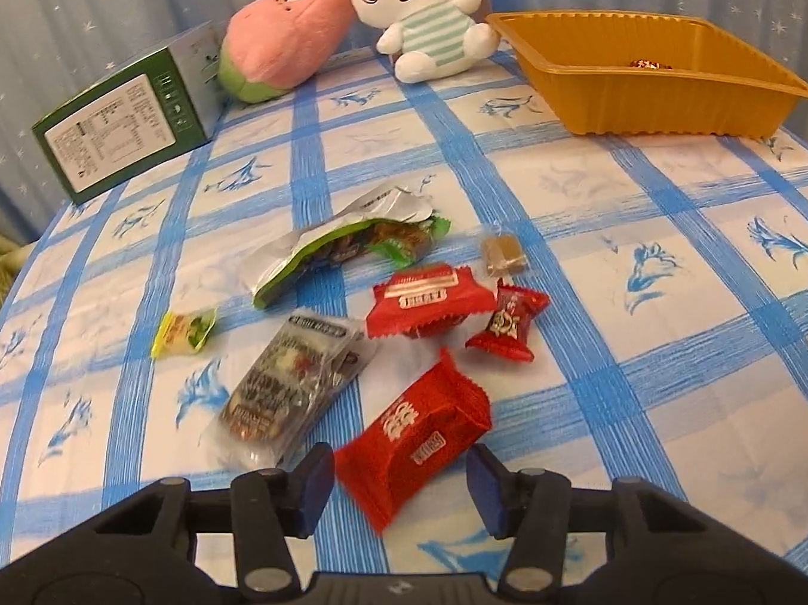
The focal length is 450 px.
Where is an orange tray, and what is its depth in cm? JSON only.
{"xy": [721, 86], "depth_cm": 22.6}
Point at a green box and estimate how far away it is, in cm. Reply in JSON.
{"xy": [157, 107], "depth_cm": 38.3}
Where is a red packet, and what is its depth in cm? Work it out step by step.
Pixel: (442, 414)
Endpoints: (352, 496), (472, 382)
Size in pixels = √((472 - 352)² + (496 - 382)²) = 166 px
Actual size ≈ 6.0 cm
Depth = focal length × actual size / size in pixels = 450 × 6.0 / 166 = 16.3 cm
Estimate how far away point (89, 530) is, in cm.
6.3
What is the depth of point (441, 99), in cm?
37.5
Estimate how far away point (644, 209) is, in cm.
24.3
